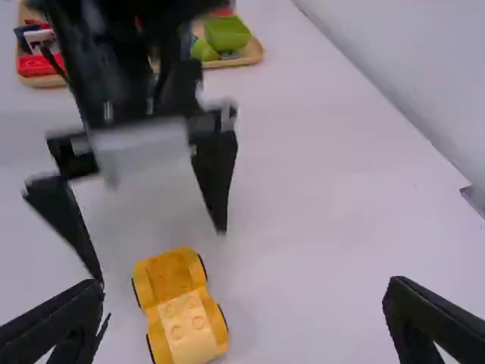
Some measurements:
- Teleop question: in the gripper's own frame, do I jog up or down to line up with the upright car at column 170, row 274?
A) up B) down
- B
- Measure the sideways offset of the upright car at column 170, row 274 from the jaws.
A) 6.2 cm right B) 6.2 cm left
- B
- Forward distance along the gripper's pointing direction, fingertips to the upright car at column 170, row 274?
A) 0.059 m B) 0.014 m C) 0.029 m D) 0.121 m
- D
